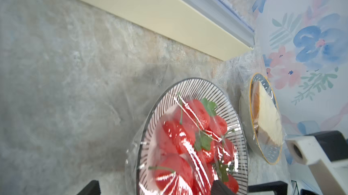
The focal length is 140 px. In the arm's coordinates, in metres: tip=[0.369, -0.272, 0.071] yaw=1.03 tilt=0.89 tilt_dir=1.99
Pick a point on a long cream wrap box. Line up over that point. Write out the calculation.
Long cream wrap box: at (154, 16)
Where the gripper would land: (141, 177)
Offset right in the image ≈ 0.016 m
Offset up in the image ≈ 0.165 m
Image right, in the arm's axes = (cos(yaw), sin(yaw)) = (cos(1.03), sin(1.03)) = (0.515, 0.857)
Image up, in the arm's axes = (-sin(yaw), cos(yaw)) = (-0.857, 0.515)
Move = offset right × image right + offset up × image up = 0.016 × (0.515, 0.857) + 0.165 × (-0.857, 0.515) = (-0.133, 0.099) m
Goal = tip + move = (0.369, -0.272) + (-0.133, 0.099) = (0.236, -0.173) m
Length of the move = √((-0.133)² + 0.099²) = 0.166 m
Lined up already (within 0.02 m)? 0.166 ≥ 0.02, so no
